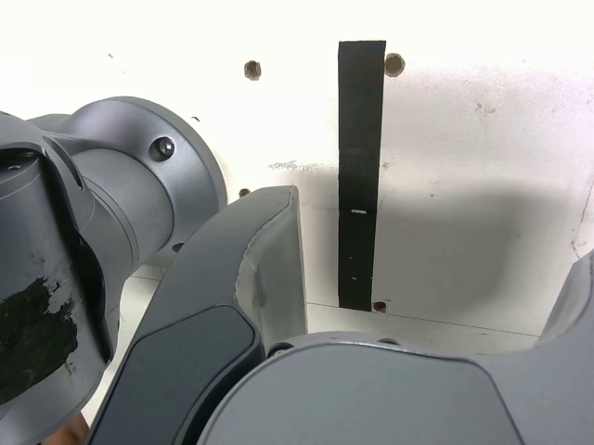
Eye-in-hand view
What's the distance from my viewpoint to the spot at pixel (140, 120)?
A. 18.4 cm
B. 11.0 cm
A
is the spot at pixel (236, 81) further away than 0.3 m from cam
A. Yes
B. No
B
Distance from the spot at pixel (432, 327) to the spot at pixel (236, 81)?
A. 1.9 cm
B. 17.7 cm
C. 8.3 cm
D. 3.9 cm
B
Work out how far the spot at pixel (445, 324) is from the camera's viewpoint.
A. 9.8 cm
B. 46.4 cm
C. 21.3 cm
C
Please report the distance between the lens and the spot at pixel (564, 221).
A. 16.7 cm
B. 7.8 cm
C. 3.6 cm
A
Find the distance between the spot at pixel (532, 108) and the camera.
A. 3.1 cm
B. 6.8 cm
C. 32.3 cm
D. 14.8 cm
D
